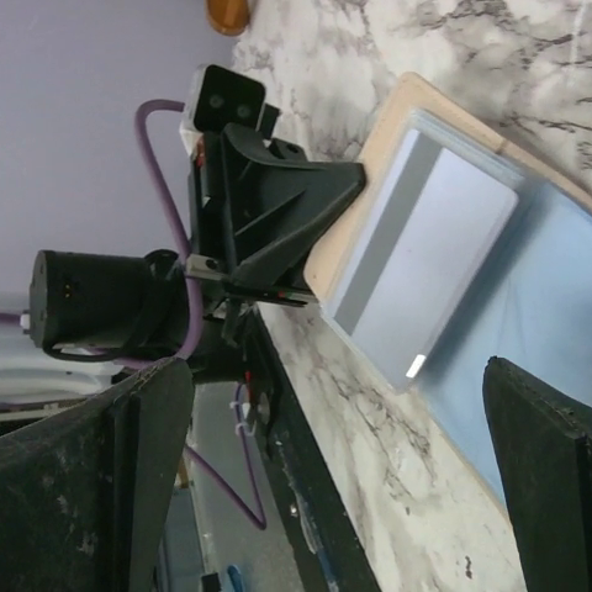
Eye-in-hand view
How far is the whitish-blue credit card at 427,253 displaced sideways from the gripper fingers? right 1.2 in
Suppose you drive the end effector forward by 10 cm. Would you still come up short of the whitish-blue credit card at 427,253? no
